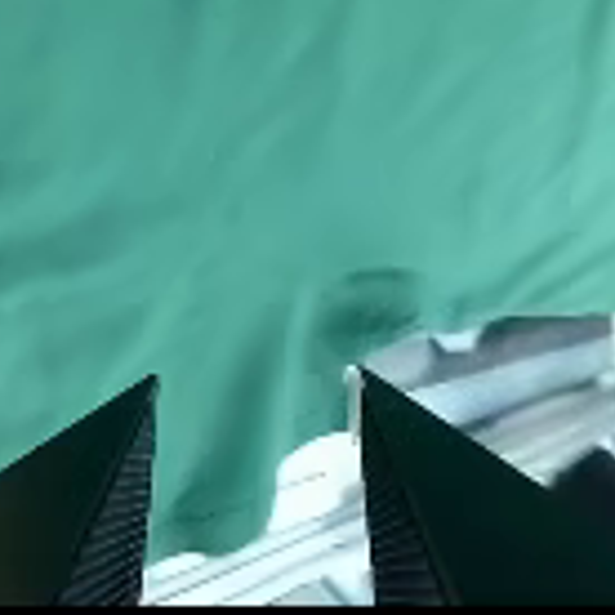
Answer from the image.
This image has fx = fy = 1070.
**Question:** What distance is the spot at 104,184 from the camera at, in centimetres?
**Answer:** 26.9 centimetres

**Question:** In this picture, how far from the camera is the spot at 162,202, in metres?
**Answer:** 0.288 metres

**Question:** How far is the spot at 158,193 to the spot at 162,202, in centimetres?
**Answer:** 0.4 centimetres

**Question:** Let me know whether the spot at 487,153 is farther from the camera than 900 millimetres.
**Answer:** no

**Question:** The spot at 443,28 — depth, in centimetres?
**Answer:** 33.3 centimetres

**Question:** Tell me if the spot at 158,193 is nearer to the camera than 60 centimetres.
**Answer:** yes

